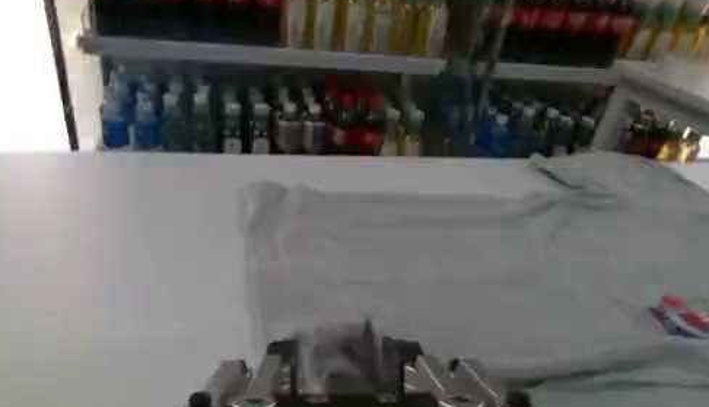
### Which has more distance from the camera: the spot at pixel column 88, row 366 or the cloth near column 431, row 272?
cloth near column 431, row 272

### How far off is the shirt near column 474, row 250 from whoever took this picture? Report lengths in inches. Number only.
15.7

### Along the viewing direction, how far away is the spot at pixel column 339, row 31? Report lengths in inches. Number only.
47.7

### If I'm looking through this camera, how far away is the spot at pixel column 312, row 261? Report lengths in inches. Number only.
13.8

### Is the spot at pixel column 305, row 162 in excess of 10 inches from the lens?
Yes.

